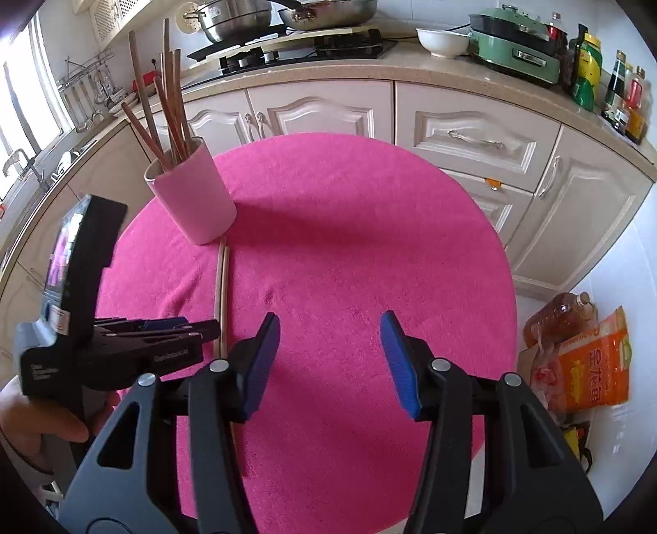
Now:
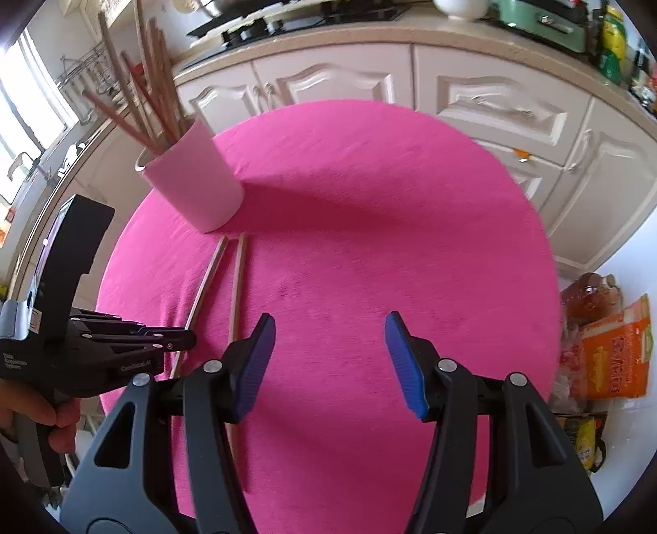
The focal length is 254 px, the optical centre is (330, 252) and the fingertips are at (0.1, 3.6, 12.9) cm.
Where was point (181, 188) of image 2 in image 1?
[184, 201]
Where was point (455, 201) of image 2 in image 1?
[423, 223]
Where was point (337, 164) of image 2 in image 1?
[321, 190]
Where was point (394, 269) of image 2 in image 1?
[368, 277]
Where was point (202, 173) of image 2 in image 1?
[204, 189]
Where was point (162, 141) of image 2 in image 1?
[169, 157]
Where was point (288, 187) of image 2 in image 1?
[277, 209]
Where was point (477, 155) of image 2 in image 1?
[444, 182]
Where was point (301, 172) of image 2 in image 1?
[288, 196]
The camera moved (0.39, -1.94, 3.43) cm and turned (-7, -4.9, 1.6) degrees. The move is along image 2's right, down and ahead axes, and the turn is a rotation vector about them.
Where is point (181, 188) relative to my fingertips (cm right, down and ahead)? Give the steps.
Match in image 1: (184, 201)
Lens distortion: noticeable, but triangulation still works here
Corrected for the turn = (184, 201) rotated by (7, 4.9, -1.6) degrees = (206, 175)
Shift in x = 206 - 181 = 25 px
Pixels from centre = 206 - 330 = -124 px
Depth = (focal length * move right - pixels from centre * move ahead) / shift = (254 * 0.39 - (-124) * 3.43) / 25 = (99.06 - (-425.32)) / 25 = 524.38 / 25 = 21.0 cm
Right of the camera ~ -14.4 cm
Down from the camera ~ -6.2 cm
From the fingertips = (right, down, depth) - fingertips = (-14.4, -6.2, 21.0) - (0.1, 3.6, 12.9) = (-14.5, -9.8, 8.1) cm
Between the fingers? no
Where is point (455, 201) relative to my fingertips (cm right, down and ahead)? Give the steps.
Match in image 1: (423, 223)
Lens distortion: too large to triangulate
Depth ~ 21.1 cm
Right of the camera ~ 11.5 cm
Down from the camera ~ -4.8 cm
From the fingertips = (right, down, depth) - fingertips = (11.5, -4.8, 21.1) - (0.1, 3.6, 12.9) = (11.4, -8.4, 8.2) cm
Between the fingers? no
